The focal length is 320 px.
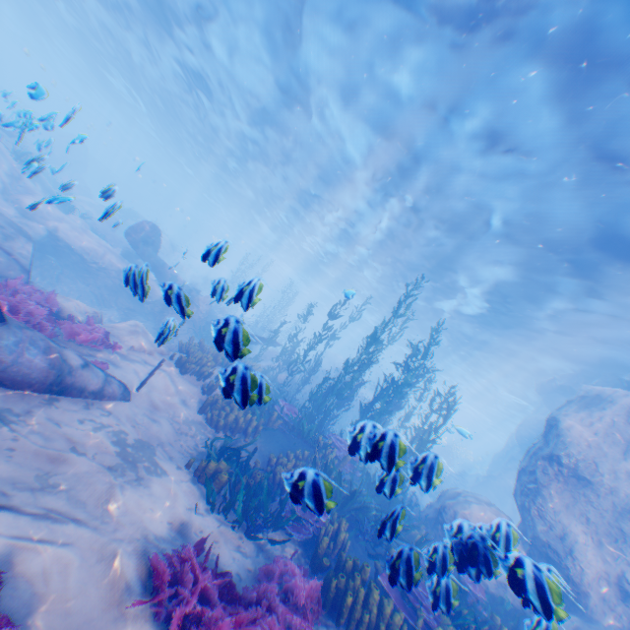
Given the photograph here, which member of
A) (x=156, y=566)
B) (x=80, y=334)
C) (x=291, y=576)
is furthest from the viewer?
(x=80, y=334)

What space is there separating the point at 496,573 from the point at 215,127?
3024 centimetres

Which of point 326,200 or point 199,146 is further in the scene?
point 199,146

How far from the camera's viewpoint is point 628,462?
35.3 ft

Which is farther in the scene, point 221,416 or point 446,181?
point 446,181

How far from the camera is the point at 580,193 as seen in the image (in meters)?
9.96

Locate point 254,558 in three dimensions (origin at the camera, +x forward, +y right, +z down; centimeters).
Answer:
(582, -112, 450)

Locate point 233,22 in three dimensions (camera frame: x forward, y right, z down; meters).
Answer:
(14.01, -3.61, -13.02)

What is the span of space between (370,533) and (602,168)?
11.9 metres

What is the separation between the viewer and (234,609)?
407 centimetres

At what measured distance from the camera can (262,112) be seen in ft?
61.5

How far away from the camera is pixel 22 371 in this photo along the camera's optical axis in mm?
5352

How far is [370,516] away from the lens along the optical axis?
8.90 meters

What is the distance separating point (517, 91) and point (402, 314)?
758cm

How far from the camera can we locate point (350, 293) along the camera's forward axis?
419 inches

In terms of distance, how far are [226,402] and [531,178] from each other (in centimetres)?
1256

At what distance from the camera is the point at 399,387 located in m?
12.4

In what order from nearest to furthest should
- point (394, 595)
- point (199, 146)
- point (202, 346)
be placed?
point (394, 595) → point (202, 346) → point (199, 146)

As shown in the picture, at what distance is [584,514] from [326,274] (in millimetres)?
34617

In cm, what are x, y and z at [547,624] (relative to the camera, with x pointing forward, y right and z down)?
(414, 306, 407)

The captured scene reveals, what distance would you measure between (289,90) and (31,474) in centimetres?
1734

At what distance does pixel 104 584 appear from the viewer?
366cm

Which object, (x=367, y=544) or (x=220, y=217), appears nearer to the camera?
(x=367, y=544)
